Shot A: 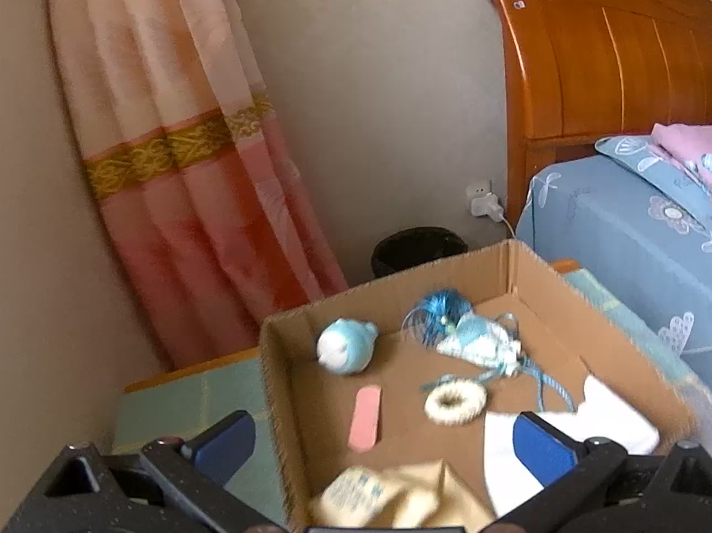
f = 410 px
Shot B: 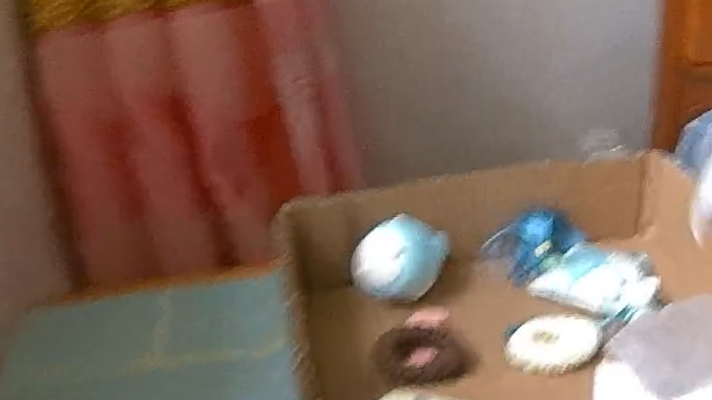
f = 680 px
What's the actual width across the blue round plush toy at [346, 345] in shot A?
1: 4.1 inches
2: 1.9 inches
2

